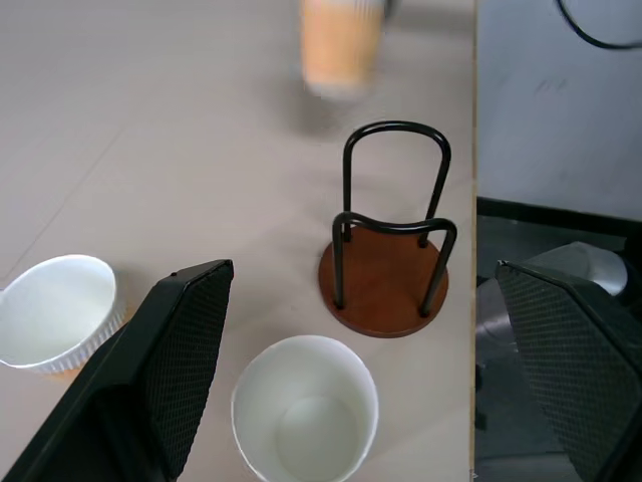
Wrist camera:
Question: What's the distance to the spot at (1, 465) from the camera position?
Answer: About 10.6 inches from the camera.

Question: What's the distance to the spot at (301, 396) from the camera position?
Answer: About 10.6 inches from the camera.

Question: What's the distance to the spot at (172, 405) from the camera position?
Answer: About 2.7 inches from the camera.

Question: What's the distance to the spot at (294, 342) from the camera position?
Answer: About 8.5 inches from the camera.

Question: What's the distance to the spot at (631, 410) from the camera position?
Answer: About 2.4 inches from the camera.

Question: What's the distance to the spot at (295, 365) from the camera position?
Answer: About 9.2 inches from the camera.

